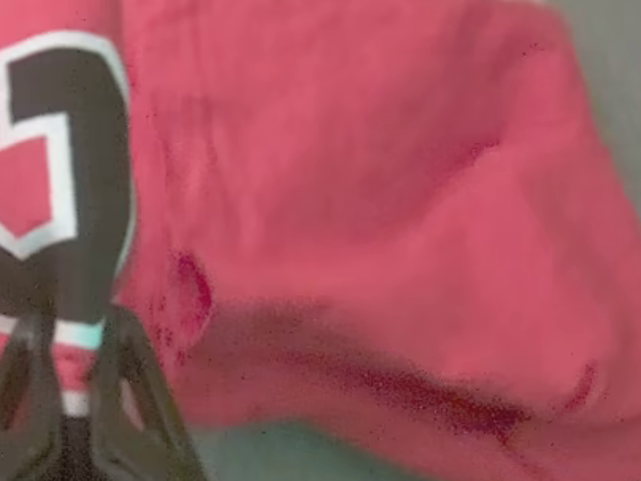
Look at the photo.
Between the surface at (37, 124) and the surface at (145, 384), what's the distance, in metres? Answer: 0.035 m.
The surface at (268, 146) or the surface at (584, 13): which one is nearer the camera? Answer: The surface at (268, 146).
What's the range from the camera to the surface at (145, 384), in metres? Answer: 0.083 m.
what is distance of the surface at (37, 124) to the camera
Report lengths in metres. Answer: 0.092 m.
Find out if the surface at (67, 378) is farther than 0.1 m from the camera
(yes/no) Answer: No.
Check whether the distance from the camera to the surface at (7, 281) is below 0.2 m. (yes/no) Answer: Yes.
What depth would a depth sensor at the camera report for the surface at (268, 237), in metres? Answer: 0.191 m.
